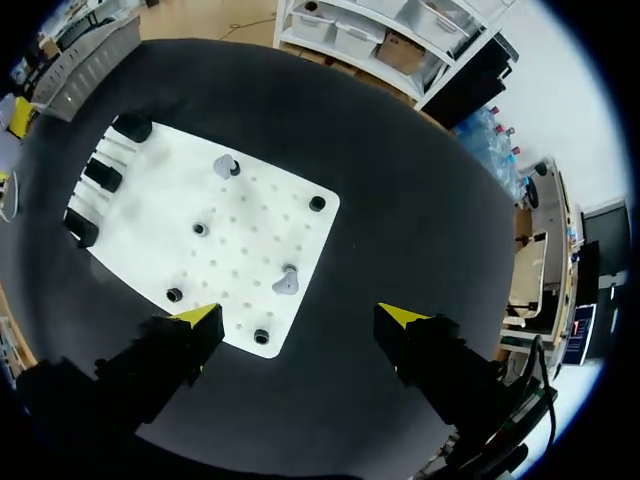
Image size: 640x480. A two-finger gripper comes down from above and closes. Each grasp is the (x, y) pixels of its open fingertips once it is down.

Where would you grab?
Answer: [[267, 300], [300, 260]]

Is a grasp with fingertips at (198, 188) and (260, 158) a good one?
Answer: Yes

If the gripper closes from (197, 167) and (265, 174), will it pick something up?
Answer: Yes

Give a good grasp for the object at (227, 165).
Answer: [[210, 169], [248, 178]]

